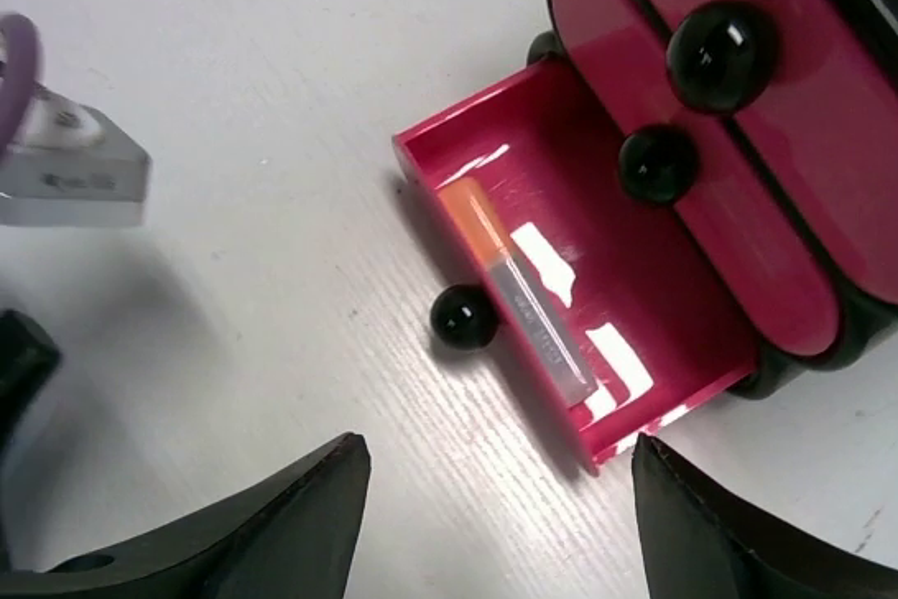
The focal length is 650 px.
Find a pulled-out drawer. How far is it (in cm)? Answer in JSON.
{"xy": [464, 119], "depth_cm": 29.8}
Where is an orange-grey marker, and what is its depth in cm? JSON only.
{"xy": [518, 290], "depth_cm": 29.5}
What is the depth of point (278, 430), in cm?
29.0
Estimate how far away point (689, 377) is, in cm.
30.8
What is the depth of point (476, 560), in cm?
28.9
